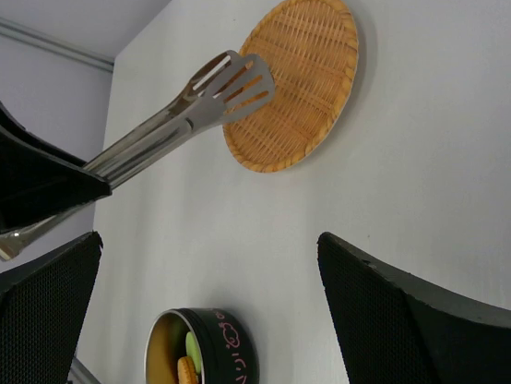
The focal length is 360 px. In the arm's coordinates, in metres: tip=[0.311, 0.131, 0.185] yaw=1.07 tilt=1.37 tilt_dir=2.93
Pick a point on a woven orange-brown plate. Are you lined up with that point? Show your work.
Woven orange-brown plate: pixel (304, 38)
Spot straight below the gripper: (413, 269)
Offset right in the picture ≈ -0.052 m
Offset up in the picture ≈ 0.221 m
Picture right, in the arm's axes = (cos(yaw), sin(yaw)) = (cos(1.07), sin(1.07)) = (0.480, 0.877)
Picture up, in the arm's axes = (-sin(yaw), cos(yaw)) = (-0.877, 0.480)
Move = offset right × picture right + offset up × picture up = -0.052 × (0.480, 0.877) + 0.221 × (-0.877, 0.480) = (-0.219, 0.060) m
Goal = tip + move = (0.311, 0.131) + (-0.219, 0.060) = (0.092, 0.191) m
Length of the move = √((-0.219)² + 0.060²) = 0.227 m
Lined up (within 0.02 m)? 0.227 ≥ 0.02, so no
